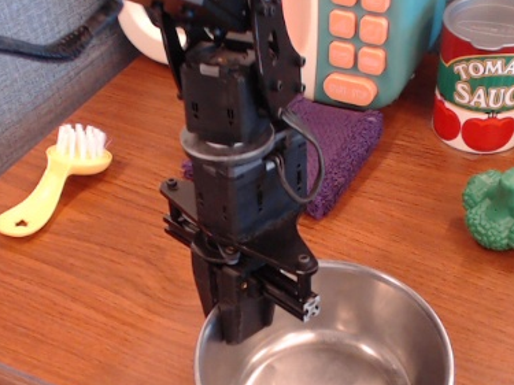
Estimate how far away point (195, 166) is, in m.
0.362
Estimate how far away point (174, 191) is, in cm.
40.3
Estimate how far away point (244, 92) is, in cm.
32.7
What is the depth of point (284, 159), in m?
0.364
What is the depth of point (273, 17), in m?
0.315
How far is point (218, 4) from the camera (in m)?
0.278
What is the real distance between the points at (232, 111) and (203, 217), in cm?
6.0
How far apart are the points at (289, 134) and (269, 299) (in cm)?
7.4
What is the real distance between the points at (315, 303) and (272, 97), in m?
0.091
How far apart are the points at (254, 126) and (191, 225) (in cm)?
8.6
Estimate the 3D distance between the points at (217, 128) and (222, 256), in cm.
7.2
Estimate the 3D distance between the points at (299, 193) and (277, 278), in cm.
4.1
